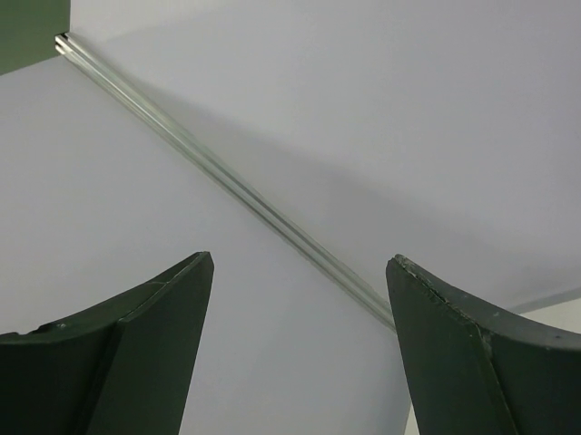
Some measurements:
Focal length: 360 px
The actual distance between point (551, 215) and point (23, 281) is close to 74.2 centimeters.
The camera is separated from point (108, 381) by 7.1 centimeters.
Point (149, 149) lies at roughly 68.3 centimeters from the camera.
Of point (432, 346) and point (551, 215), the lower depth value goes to point (432, 346).
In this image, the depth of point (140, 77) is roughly 68.3 centimeters.
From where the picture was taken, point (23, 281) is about 48.8 centimeters away.
